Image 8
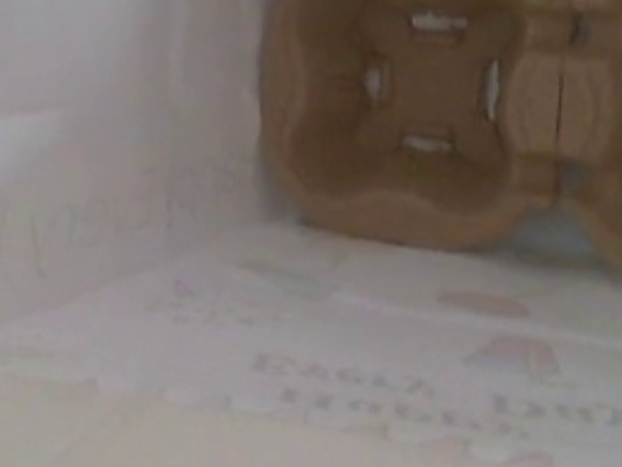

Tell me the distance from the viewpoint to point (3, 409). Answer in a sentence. The z-distance from the camera to point (3, 409) is 7.2 in.
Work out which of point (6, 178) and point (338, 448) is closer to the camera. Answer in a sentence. Comparing point (6, 178) and point (338, 448), the smaller distance from the camera belongs to point (338, 448).
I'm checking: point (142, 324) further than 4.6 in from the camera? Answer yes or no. yes
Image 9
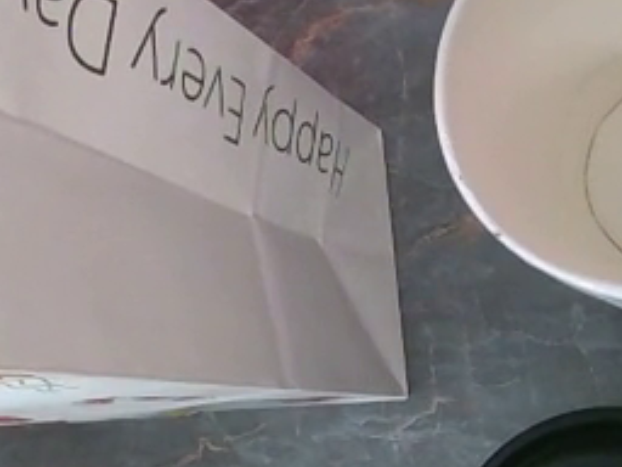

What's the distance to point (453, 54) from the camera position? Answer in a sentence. In camera coordinates, point (453, 54) has a depth of 8.1 in.
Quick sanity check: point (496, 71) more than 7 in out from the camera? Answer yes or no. yes
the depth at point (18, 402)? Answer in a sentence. Point (18, 402) is at a depth of 9.6 in.
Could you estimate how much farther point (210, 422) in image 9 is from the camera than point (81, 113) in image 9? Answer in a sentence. The difference in camera distance, point (210, 422) in image 9 minus point (81, 113) in image 9, is 7.7 in.
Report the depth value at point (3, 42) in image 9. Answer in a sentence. The z-distance from the camera to point (3, 42) in image 9 is 7.7 in.
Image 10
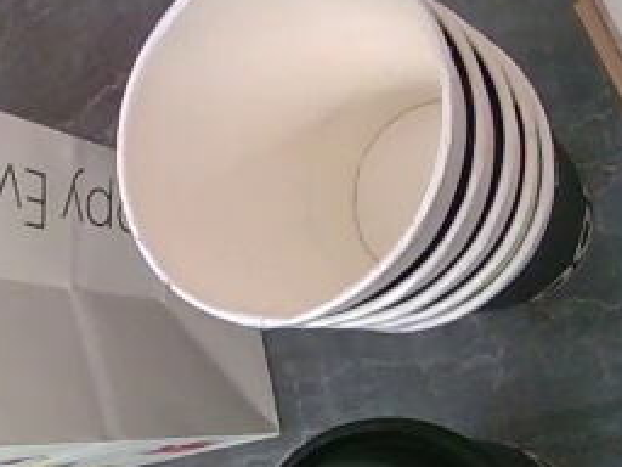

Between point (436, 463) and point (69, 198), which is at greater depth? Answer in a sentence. Of the pair point (436, 463) and point (69, 198), the one farther out is point (69, 198).
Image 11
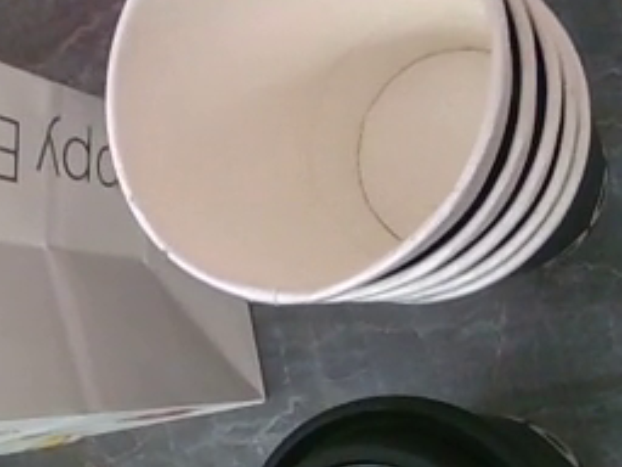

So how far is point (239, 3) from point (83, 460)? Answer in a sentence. In the real scene, point (239, 3) and point (83, 460) are separated by 10.4 in, point to point.
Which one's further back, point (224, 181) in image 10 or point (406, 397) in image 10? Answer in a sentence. As for point (224, 181) in image 10 and point (406, 397) in image 10, the farther away is point (406, 397) in image 10.
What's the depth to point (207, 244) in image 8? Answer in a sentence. The range from the camera to point (207, 244) in image 8 is 11.6 in.
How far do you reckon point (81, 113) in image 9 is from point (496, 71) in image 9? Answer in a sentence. The Euclidean distance from point (81, 113) in image 9 to point (496, 71) in image 9 measures 3.8 in.
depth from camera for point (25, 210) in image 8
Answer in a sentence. Seen from the camera, point (25, 210) in image 8 lies at a depth of 8.5 in.
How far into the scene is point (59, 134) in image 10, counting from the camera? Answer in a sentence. The camera's distance to point (59, 134) in image 10 comes out to 13.0 in.
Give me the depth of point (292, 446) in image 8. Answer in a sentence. Judging by eye, point (292, 446) in image 8 is 7.1 in from the camera.
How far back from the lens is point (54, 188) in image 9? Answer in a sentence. The range from the camera to point (54, 188) in image 9 is 8.1 in.
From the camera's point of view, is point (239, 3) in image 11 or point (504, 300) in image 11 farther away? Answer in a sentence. Between point (504, 300) in image 11 and point (239, 3) in image 11, the more distant from the lens is point (504, 300) in image 11.
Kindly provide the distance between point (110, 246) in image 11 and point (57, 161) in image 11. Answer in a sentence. Measured point to point, point (110, 246) in image 11 and point (57, 161) in image 11 are 1.5 in apart.
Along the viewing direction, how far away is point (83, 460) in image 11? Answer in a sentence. Point (83, 460) in image 11 appears at a camera distance of 16.5 in.
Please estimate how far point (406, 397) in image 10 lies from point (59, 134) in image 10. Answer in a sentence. The straight-line distance between point (406, 397) in image 10 and point (59, 134) in image 10 is 6.6 in.
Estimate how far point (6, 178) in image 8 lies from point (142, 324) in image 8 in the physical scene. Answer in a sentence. The vector from point (142, 324) in image 8 to point (6, 178) in image 8 has a length of 1.9 in.
